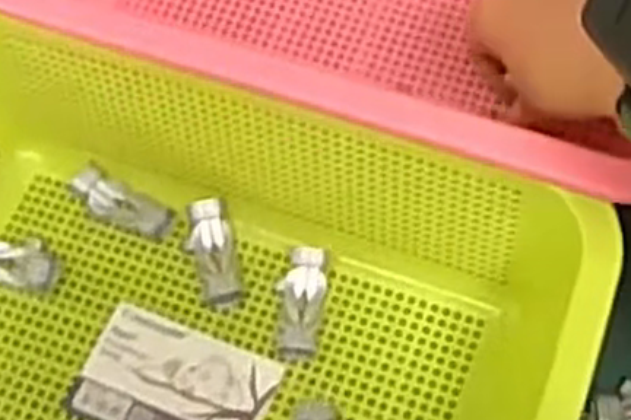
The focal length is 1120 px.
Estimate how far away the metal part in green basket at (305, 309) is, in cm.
41.0
